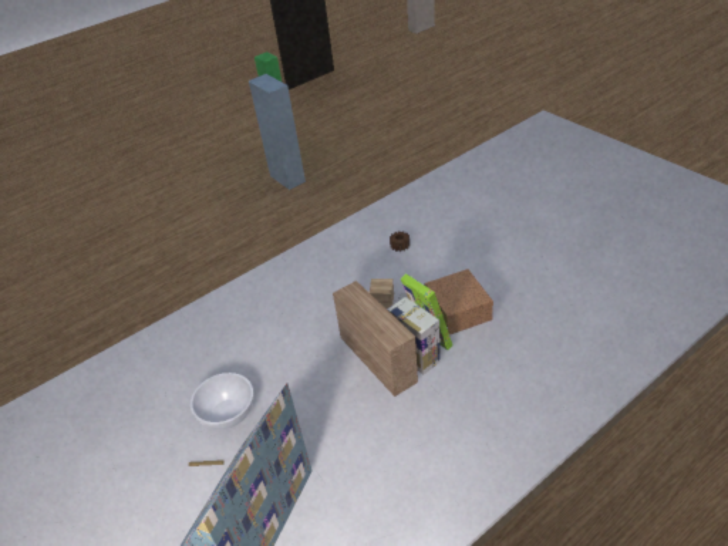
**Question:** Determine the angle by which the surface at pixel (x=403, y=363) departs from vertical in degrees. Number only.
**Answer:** 0

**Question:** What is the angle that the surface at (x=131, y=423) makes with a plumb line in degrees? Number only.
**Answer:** 90

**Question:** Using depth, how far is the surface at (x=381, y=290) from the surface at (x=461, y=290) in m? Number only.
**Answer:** 0.115

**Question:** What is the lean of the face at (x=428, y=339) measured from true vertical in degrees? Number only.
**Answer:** 0

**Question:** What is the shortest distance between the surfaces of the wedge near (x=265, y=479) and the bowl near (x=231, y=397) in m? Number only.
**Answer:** 0.026

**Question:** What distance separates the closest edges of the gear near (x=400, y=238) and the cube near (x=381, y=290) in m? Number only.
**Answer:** 0.098

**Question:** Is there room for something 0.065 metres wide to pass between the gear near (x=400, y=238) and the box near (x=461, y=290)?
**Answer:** yes

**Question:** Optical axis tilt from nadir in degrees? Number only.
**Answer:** 48

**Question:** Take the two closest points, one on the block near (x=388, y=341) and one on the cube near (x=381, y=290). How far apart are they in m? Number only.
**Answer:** 0.035

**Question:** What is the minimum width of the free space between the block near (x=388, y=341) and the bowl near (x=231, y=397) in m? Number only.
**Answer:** 0.147

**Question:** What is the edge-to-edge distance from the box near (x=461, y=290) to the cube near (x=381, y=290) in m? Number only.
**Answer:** 0.048

